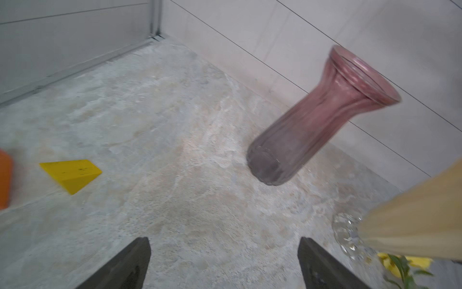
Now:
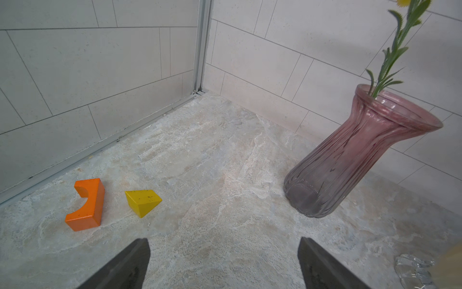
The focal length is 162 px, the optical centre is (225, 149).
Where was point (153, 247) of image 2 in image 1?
[91, 228]
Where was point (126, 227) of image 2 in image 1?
[50, 208]
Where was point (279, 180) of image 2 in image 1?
[243, 148]
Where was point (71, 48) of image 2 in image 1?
out of view
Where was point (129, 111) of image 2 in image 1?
[49, 51]
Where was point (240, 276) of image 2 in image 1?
[195, 248]
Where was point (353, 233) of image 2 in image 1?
[304, 197]
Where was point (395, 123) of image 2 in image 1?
[362, 93]
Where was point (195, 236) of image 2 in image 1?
[144, 211]
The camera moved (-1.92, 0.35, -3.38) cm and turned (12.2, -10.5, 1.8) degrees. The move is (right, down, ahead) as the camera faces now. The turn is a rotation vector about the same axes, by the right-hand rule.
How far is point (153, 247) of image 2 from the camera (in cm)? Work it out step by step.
In image 1: (91, 228)
Lens distortion: small, but non-square pixels can throw off triangulation
Estimated depth ≈ 22.3 cm
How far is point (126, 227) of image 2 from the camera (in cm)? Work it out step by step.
In image 1: (50, 208)
Lens distortion: small, but non-square pixels can throw off triangulation
Estimated depth ≈ 23.2 cm
